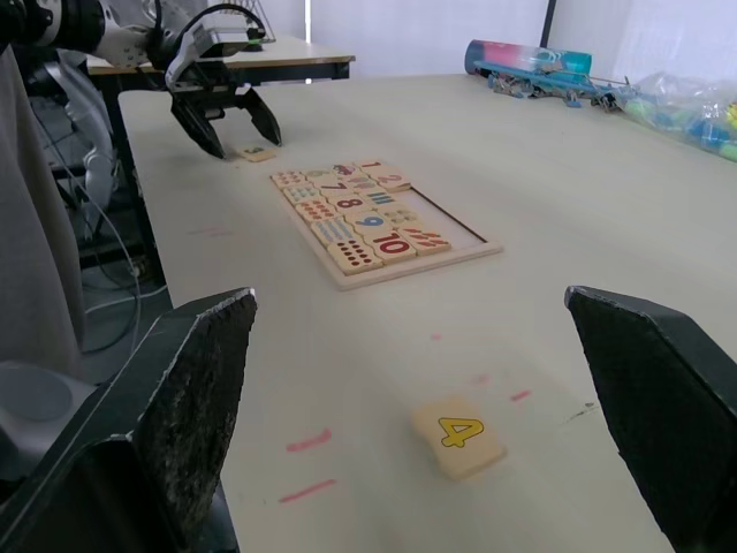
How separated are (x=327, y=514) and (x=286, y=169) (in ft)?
1.15

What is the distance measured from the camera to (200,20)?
42.7cm

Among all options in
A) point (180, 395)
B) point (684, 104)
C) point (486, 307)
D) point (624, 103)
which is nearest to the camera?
point (180, 395)

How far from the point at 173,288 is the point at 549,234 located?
0.903ft

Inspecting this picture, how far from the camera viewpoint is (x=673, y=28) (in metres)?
0.78

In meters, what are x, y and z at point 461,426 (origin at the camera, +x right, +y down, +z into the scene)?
(0.041, 0.067, 0.197)

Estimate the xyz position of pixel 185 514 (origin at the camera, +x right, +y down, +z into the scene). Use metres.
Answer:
(-0.027, 0.035, 0.065)

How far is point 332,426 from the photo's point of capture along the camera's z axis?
0.20 metres

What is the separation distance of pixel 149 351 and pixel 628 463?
8.4 cm

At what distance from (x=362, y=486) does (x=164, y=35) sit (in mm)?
478

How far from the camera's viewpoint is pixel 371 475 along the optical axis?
17.6 cm

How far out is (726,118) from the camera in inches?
20.68

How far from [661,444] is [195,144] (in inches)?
20.64

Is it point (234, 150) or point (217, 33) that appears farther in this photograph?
point (234, 150)

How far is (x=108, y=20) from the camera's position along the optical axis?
16.94 inches

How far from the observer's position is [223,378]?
8.2 cm

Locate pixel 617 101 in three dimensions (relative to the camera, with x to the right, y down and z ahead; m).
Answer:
(0.382, -0.265, 0.678)

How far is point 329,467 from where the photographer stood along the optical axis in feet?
0.59

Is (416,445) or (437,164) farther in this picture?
(437,164)

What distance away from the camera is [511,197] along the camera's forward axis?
40.5 centimetres

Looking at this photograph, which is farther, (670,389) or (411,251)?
(411,251)

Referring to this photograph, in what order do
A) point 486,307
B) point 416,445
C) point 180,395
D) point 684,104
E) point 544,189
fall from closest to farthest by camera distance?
point 180,395 → point 416,445 → point 486,307 → point 544,189 → point 684,104

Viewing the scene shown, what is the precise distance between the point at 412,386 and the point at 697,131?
22.24 inches
